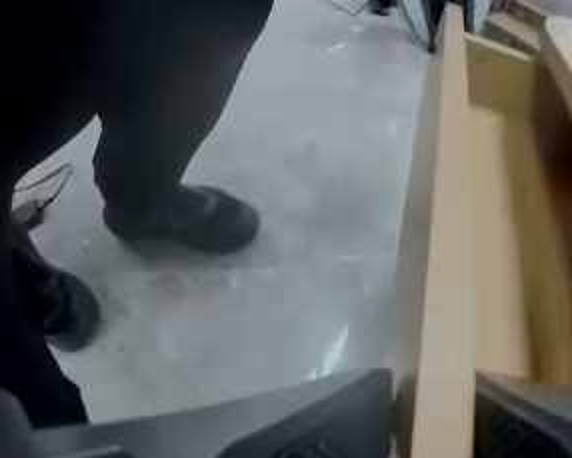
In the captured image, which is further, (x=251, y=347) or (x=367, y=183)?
(x=367, y=183)

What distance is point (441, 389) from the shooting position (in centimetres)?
8.0

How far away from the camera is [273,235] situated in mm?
614

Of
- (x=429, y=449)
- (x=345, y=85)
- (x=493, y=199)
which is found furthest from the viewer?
(x=345, y=85)

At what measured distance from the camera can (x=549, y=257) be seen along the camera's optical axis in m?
0.14

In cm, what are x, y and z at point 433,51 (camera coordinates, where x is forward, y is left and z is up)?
(23.5, -12.5, 17.2)

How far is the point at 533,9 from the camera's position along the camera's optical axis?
1039 millimetres

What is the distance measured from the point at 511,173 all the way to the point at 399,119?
68.0cm

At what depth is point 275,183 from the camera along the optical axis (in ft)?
2.24

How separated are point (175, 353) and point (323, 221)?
35.8cm

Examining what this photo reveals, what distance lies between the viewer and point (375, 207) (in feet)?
2.05

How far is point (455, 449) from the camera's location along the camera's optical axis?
7.0 centimetres

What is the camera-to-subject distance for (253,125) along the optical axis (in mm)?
789

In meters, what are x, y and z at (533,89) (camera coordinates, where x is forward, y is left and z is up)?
(0.203, -0.223, 0.141)

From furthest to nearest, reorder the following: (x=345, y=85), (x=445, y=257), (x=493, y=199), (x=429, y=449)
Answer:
(x=345, y=85) → (x=493, y=199) → (x=445, y=257) → (x=429, y=449)

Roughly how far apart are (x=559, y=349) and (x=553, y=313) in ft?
0.07

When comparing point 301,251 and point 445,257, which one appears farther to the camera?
point 301,251

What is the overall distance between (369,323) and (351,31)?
1139mm

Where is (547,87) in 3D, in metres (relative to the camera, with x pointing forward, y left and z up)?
(0.195, -0.235, 0.143)

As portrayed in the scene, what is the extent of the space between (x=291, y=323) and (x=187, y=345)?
0.18 metres

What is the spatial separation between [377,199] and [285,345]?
35.2 cm

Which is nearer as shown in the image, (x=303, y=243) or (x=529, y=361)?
(x=529, y=361)

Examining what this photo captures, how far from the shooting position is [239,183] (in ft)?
2.26
